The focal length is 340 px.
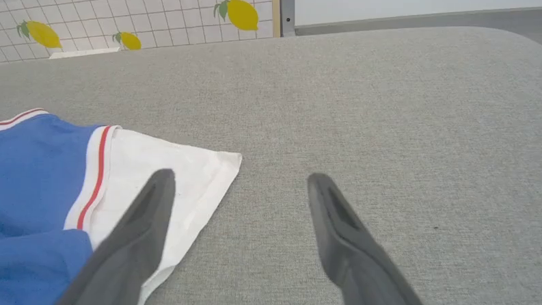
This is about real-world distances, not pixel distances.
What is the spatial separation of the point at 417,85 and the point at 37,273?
1.137 ft

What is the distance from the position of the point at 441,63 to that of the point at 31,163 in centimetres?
39.4

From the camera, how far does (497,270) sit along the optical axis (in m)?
0.210

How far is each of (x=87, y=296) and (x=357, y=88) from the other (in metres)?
0.309

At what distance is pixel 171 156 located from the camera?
0.854ft

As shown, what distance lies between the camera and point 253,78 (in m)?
0.348

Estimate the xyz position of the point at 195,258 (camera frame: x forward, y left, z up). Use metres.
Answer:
(0.207, 0.048, -0.067)

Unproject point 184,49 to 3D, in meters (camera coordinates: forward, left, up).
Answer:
(0.402, 0.106, 0.127)

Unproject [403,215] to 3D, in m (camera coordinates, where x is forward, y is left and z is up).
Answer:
(0.233, -0.087, -0.042)

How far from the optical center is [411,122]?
297 mm

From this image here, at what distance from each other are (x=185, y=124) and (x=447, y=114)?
22.7 cm

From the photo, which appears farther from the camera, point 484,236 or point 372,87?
point 372,87

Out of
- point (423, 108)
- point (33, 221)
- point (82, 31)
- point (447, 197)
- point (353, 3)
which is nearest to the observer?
point (33, 221)

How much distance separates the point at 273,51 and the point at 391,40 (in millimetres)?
136

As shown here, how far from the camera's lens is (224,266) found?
8.08 inches

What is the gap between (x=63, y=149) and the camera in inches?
9.96

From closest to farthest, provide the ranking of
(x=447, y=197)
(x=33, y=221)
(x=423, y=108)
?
(x=33, y=221), (x=447, y=197), (x=423, y=108)

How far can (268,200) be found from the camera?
23.9 cm

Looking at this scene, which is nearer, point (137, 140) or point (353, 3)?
point (137, 140)

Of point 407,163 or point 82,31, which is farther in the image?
point 82,31

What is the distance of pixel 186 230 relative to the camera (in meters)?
0.218

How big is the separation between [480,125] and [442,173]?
7.1 cm

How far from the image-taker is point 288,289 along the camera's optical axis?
199 mm
